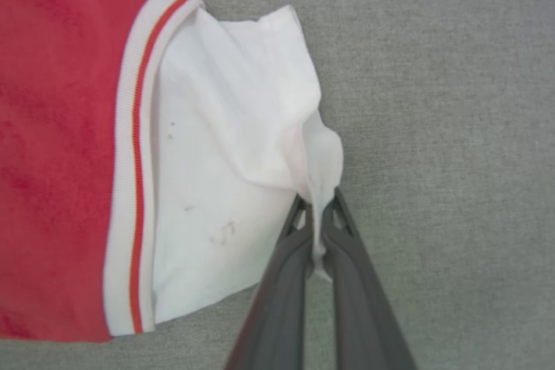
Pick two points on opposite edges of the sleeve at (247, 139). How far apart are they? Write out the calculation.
Actual span: about 12.4 cm
Edges: (247, 286), (248, 20)
Span in pixels = sqrt((248 - 247)^2 + (286 - 20)^2) = 266 px
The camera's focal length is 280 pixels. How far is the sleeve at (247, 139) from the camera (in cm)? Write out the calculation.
Distance from the camera = focal length * actual span / span in pixels = 280 * 12.4 / 266 = 13.1 cm
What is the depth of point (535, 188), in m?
0.145
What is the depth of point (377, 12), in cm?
14.0
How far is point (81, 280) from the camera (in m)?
0.115
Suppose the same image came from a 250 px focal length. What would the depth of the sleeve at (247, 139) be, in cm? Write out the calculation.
Distance from the camera = focal length * actual span / span in pixels = 250 * 12.4 / 266 = 11.7 cm
